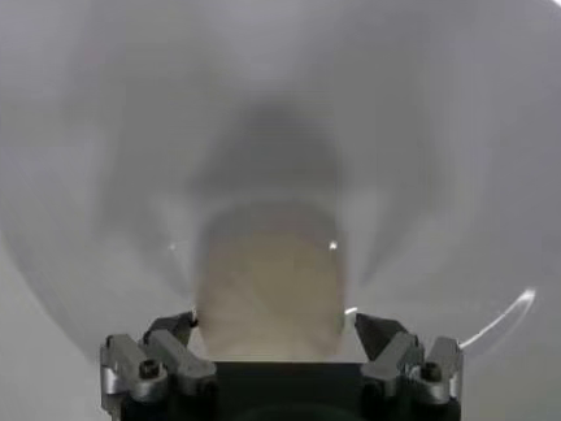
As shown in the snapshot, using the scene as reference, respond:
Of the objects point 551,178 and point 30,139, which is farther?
point 551,178

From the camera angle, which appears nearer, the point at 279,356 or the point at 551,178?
the point at 279,356

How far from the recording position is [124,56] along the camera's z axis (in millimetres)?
222

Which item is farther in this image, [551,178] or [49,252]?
[551,178]

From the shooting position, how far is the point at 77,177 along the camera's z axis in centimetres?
22.6

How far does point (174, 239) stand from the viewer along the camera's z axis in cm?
24.1

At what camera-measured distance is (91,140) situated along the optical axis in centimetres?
22.5

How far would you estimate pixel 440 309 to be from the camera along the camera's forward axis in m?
0.26

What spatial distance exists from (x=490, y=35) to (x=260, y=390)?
0.22 meters

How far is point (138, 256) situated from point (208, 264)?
4.1cm

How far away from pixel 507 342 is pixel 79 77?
30.0 centimetres

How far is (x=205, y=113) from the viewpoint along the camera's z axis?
234 millimetres

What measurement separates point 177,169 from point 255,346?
0.11 metres

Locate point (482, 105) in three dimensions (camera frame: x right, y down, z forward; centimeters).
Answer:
(11.4, -5.9, 24.9)

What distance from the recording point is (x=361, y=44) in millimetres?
238

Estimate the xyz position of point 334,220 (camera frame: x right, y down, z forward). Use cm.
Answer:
(3.1, 0.6, 25.1)

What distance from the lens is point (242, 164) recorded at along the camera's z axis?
0.24 metres

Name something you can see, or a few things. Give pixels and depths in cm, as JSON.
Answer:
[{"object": "bun", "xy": [265, 293], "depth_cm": 23.2}]
